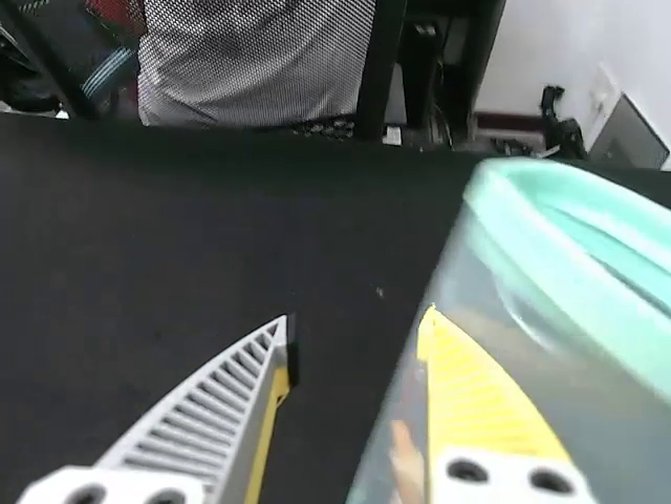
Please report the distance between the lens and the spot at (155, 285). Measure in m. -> 0.35 m.
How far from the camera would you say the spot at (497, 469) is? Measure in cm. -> 7 cm.
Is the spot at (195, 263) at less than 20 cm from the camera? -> No.
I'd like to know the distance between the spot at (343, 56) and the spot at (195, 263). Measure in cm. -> 39 cm.
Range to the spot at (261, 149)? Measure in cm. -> 47 cm.
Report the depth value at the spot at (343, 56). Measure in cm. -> 63 cm.
